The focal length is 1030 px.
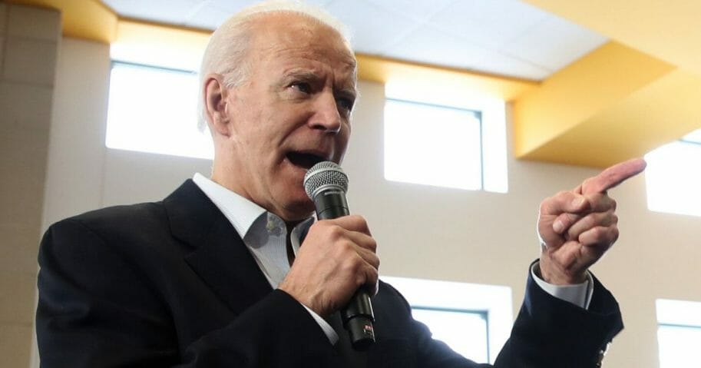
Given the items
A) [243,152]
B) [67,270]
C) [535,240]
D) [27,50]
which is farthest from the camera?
[535,240]

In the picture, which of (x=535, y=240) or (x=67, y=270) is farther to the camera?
(x=535, y=240)

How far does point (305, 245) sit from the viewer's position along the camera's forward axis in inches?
57.8

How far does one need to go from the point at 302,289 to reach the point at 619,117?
534 centimetres

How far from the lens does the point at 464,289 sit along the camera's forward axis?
652 cm

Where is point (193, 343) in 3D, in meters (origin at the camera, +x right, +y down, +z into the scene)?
(-0.22, 0.22, 1.43)

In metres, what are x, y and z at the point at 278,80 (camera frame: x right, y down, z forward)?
(-0.13, -0.19, 1.92)

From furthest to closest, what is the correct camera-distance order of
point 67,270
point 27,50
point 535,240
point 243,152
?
point 535,240 > point 27,50 > point 243,152 > point 67,270

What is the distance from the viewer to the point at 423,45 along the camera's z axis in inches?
249

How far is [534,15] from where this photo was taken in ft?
19.4

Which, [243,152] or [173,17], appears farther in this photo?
[173,17]

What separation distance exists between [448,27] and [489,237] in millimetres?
1401

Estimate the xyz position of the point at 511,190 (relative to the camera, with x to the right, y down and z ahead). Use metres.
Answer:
(1.06, 0.04, 6.77)

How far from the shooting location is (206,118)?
2107 mm

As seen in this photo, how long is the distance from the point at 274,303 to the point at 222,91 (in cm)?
71

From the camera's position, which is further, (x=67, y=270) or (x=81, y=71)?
(x=81, y=71)

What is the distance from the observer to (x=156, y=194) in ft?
19.1

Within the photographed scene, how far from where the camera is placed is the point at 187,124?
6293 mm

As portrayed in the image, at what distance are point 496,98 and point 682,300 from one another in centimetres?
185

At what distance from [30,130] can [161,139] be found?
89 centimetres

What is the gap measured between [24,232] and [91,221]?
12.7ft

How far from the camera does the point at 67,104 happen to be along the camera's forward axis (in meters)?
5.83

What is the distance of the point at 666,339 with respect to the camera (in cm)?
725
